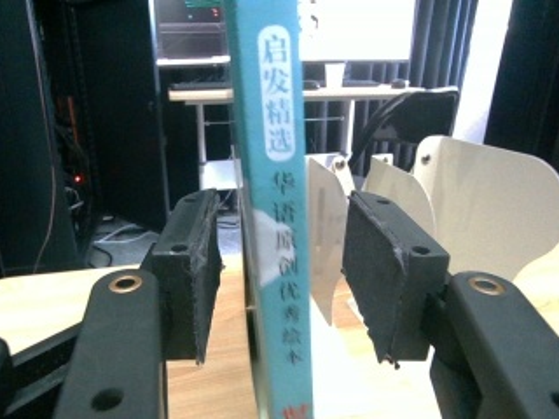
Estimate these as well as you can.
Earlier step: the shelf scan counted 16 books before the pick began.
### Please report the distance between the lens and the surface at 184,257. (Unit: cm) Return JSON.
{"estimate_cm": 7.1}

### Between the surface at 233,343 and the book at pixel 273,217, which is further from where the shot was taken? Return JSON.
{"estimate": "surface at 233,343"}

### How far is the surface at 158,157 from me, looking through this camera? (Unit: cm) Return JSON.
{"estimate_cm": 156.5}

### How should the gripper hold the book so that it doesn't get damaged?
Close the jaws gently on both covers and keep it level as it moves.

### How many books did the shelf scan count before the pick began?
16 books

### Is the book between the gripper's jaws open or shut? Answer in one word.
Shut

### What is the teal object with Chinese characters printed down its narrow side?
A book

